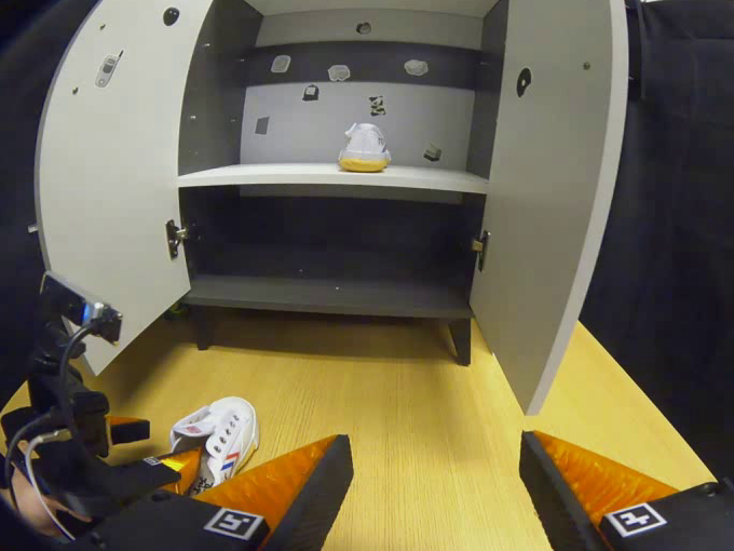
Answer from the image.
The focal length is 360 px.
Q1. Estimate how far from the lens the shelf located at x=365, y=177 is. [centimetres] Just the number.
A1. 43.3

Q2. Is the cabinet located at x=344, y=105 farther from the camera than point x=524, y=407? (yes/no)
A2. Yes.

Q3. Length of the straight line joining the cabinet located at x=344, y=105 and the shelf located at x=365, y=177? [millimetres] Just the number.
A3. 338

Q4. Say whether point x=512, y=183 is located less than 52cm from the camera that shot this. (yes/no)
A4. Yes.

